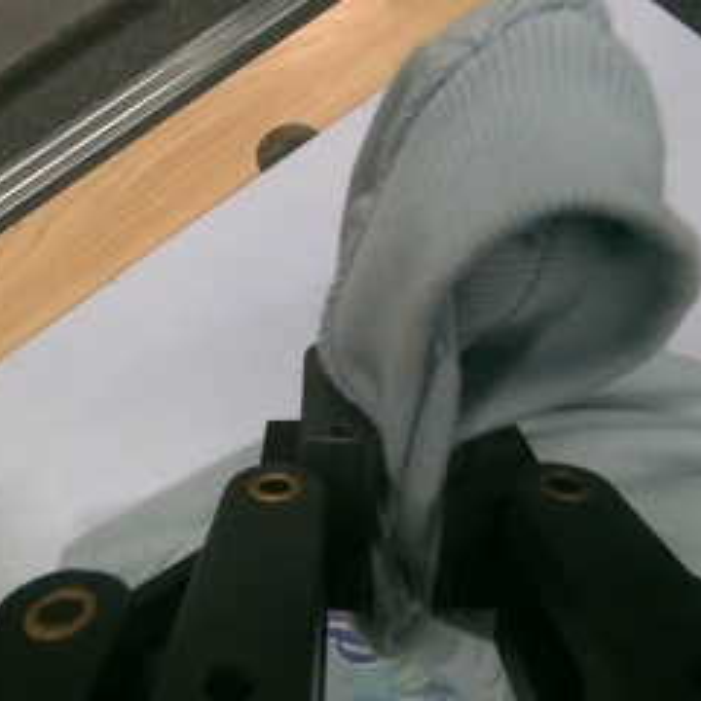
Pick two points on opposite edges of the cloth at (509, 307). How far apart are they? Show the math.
Physical span: about 4.7 cm
Opposite edges: (329, 367), (695, 247)
Apparent span = sqrt((695 - 329)^2 + (367 - 247)^2) = 385 px
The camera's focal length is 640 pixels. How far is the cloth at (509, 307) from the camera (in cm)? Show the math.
Distance from the camera = focal length * physical span / apparent span = 640 * 4.7 / 385 = 7.8 cm
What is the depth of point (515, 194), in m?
0.065
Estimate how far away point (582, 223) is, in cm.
7.1
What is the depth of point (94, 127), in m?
1.206
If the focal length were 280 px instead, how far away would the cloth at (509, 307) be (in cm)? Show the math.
Distance from the camera = focal length * physical span / apparent span = 280 * 4.7 / 385 = 3.4 cm
